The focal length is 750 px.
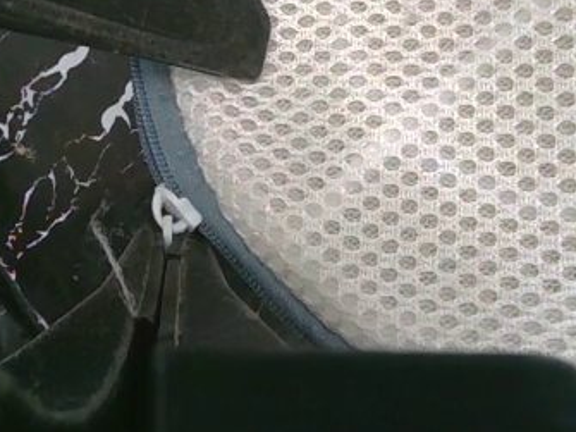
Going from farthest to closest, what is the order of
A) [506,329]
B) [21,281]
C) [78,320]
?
[21,281], [506,329], [78,320]

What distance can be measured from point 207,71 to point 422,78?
38mm

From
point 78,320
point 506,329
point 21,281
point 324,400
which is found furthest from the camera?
point 21,281

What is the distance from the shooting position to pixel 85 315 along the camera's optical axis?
95 mm

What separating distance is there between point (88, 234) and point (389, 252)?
7.33 inches

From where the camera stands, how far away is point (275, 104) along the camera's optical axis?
0.133 metres

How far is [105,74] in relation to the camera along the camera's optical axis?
29.6 cm

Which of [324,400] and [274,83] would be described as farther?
[274,83]

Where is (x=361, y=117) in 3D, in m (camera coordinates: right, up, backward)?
(0.012, 0.017, -0.130)

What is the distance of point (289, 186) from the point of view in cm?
13.0

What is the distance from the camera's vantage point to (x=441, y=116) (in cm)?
12.8

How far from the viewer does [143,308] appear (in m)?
0.099

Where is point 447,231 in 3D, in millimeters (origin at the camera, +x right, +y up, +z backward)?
(26, -2, -126)

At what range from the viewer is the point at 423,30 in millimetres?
132

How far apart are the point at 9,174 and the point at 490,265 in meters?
0.232

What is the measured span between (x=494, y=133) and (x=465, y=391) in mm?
97

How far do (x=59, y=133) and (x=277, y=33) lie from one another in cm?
18.7

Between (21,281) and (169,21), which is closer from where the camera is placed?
(169,21)

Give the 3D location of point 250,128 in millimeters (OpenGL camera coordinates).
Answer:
(-7, 16, -134)

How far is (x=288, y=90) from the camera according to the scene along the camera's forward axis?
0.133 meters

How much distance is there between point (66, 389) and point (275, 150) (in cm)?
7.2

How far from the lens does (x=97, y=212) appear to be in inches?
11.32

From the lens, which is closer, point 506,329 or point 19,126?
point 506,329
